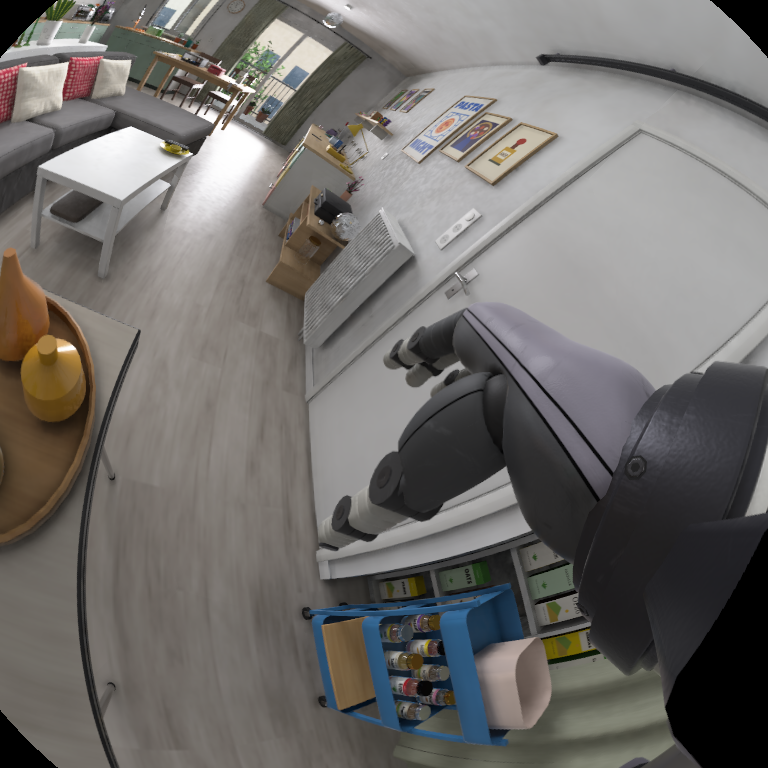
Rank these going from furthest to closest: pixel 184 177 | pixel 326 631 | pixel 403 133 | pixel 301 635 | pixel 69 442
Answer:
pixel 403 133, pixel 184 177, pixel 301 635, pixel 326 631, pixel 69 442

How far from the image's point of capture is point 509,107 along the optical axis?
114.7cm

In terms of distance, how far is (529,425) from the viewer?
0.057 m

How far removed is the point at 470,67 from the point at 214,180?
9.131ft

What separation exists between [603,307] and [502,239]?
48.0cm

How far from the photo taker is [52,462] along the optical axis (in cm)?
18.5

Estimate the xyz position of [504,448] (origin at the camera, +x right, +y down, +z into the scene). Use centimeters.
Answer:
(2.9, 1.5, 6.8)

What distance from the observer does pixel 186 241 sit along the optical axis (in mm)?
1506

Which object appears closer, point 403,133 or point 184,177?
point 184,177

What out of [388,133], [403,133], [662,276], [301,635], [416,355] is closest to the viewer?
[416,355]

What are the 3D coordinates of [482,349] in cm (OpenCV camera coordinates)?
(3.1, -1.1, 9.2)

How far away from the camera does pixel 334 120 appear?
392.8 cm

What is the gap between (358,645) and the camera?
0.787 metres

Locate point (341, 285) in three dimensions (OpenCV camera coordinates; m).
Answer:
(-0.215, -0.498, 1.473)

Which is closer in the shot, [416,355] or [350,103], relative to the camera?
[416,355]

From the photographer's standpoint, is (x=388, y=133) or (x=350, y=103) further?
(x=350, y=103)

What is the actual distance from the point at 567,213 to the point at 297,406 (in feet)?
4.850

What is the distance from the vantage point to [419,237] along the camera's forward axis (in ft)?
4.388

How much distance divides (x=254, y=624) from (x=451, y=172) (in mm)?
2230

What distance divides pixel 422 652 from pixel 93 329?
3.612 ft

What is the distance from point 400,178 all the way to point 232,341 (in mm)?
1519

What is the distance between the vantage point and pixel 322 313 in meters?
1.519

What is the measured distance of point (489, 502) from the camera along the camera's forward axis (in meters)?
0.706
